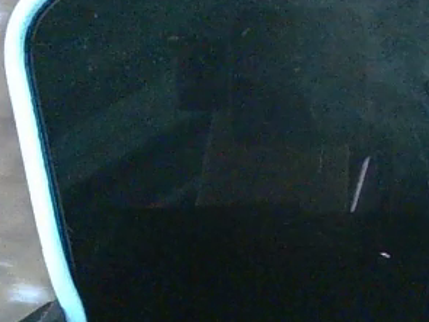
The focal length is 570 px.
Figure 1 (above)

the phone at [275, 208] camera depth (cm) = 9
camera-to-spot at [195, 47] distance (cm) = 9
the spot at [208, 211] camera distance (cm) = 9
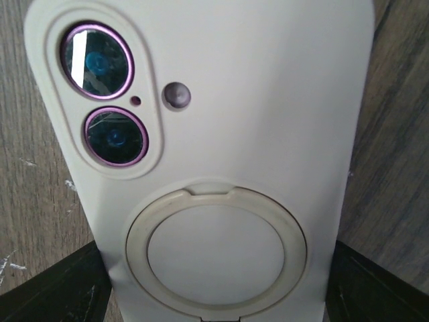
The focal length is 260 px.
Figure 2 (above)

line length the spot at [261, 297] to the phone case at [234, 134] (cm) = 6
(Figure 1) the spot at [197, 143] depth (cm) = 9
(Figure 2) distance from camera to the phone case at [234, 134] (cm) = 6
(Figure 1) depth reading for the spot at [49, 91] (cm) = 9
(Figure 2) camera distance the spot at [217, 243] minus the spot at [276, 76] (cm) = 2
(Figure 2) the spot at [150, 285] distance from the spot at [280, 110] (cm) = 7
